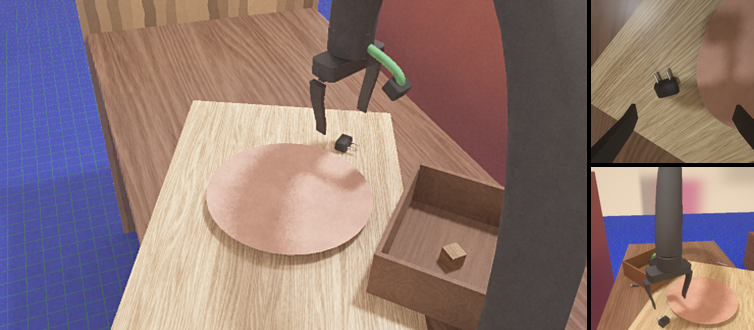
Query: How far does the spot at pixel x=621, y=24 lie from the point of view of this shot? Use cm. Just the number.
Result: 15.4
Query: How far does the plug at pixel x=666, y=86 lie from the point of view of this shot? Use cm. Just the number.
Result: 16.9
Query: How far does the spot at pixel x=661, y=16 lie from the point of view of this shot? Use cm. Just the number.
Result: 14.6
